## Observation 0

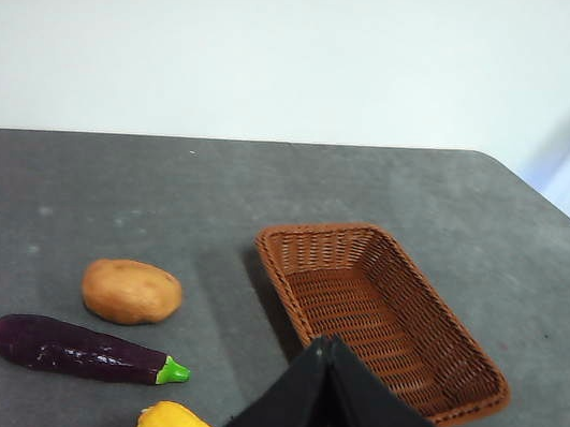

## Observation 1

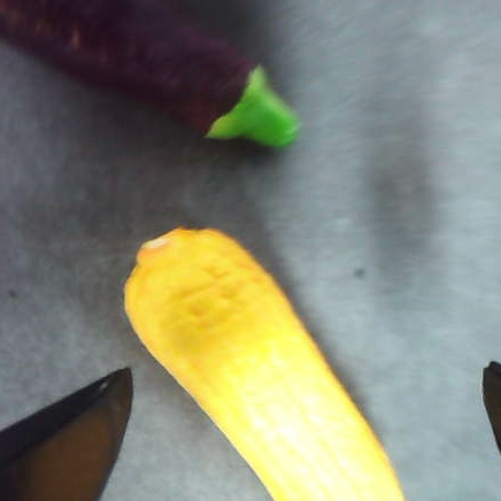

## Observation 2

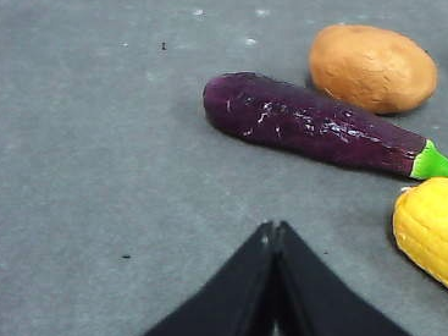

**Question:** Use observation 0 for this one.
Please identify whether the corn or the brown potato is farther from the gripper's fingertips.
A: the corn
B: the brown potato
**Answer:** B: the brown potato

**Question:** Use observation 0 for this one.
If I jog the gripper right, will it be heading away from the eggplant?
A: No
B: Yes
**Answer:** B: Yes

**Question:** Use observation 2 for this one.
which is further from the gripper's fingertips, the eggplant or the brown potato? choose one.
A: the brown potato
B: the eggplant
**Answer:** A: the brown potato

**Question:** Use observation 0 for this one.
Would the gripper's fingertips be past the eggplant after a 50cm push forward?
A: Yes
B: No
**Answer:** A: Yes

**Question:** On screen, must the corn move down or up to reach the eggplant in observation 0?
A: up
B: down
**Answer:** A: up

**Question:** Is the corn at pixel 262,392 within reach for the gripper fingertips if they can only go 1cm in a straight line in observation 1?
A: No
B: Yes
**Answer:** A: No

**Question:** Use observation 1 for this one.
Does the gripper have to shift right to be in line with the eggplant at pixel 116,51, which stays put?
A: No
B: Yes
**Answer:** A: No

